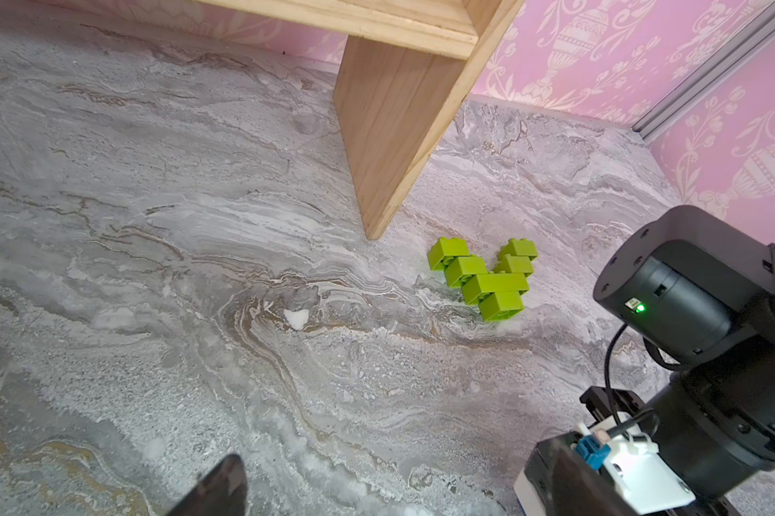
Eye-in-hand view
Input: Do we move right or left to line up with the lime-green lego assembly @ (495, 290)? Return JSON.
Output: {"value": "right"}
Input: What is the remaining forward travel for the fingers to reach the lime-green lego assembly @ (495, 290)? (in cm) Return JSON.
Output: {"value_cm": 26.3}
